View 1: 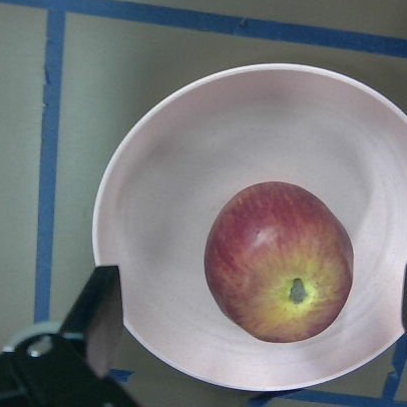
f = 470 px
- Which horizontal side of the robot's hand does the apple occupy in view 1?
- right
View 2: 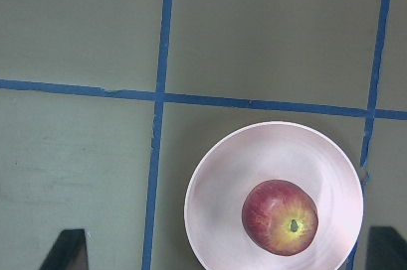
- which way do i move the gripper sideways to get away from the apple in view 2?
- left
